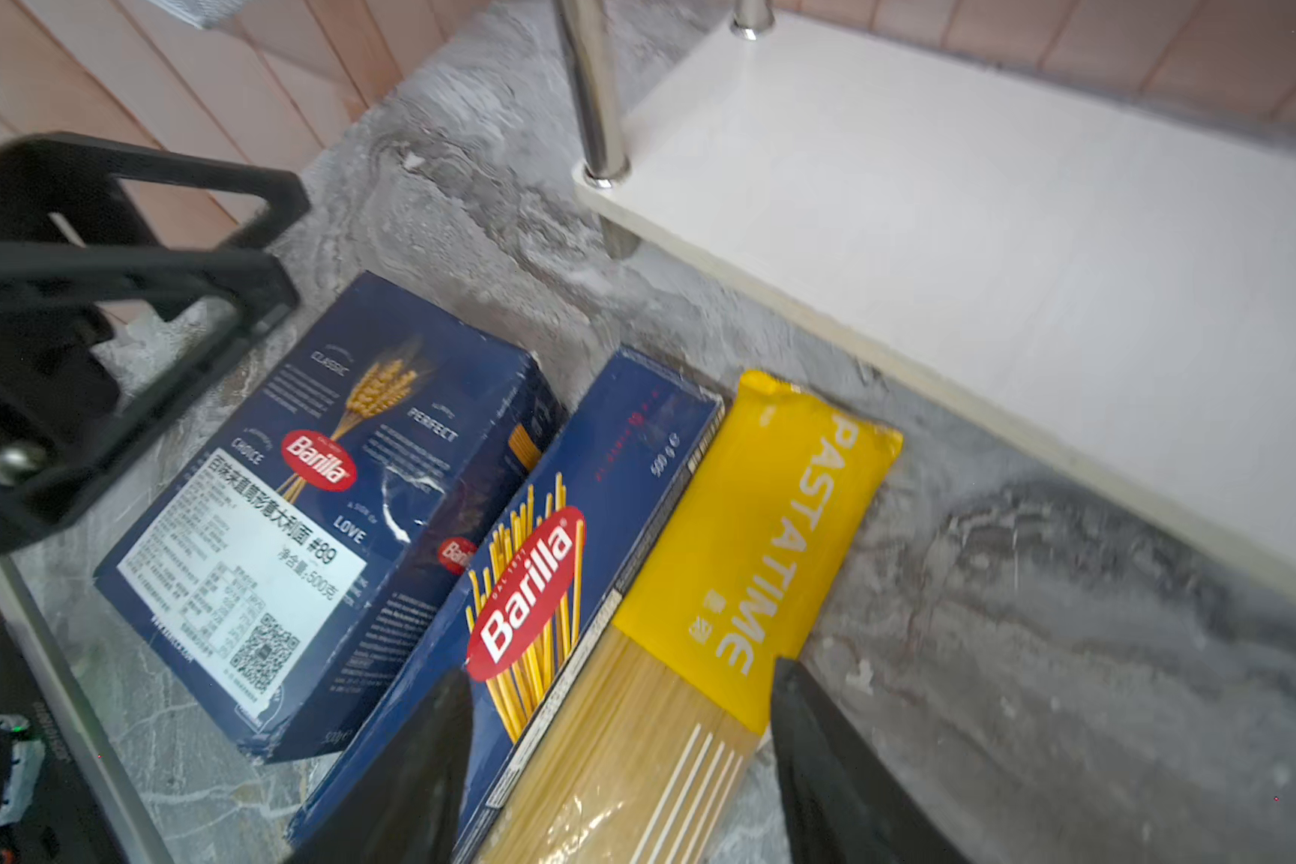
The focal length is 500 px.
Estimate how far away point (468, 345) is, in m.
0.265
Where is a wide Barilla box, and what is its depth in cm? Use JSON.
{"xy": [321, 510], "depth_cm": 23.2}
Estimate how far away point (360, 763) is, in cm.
22.1
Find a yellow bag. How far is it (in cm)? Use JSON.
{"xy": [755, 525], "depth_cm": 24.4}
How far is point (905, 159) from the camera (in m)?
0.282
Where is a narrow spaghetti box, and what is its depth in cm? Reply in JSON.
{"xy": [553, 557], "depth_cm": 24.1}
